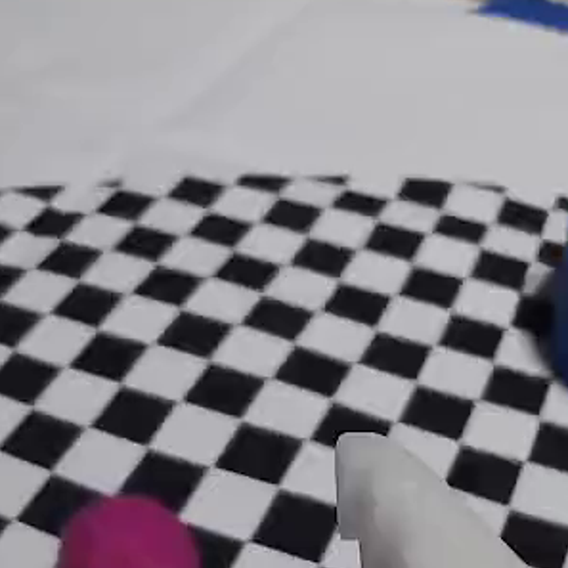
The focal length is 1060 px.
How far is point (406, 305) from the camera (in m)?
0.352
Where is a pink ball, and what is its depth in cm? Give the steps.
Location: (127, 559)
Endpoints: (58, 566), (199, 566)
Size in the image = 199 − 58 = 141 px
Real size ≈ 3.3 cm
Distance = focal length × real size / size in the image = 1060 × 3.3 / 141 = 24.8 cm
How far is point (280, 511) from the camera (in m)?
0.276
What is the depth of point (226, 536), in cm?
27.0
